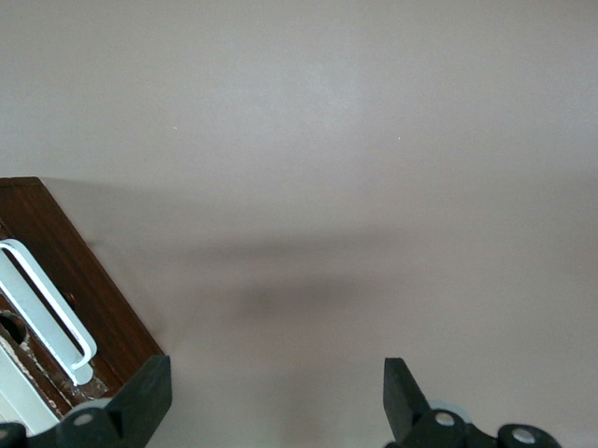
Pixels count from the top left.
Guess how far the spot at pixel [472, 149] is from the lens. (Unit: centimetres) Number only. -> 54.7
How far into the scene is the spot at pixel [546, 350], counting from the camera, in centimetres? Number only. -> 62.0
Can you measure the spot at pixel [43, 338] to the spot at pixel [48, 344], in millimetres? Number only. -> 9
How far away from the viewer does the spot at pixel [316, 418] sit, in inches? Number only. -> 25.2
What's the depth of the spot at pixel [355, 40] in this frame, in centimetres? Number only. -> 51.2
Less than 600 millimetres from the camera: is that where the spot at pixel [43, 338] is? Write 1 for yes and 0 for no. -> 1
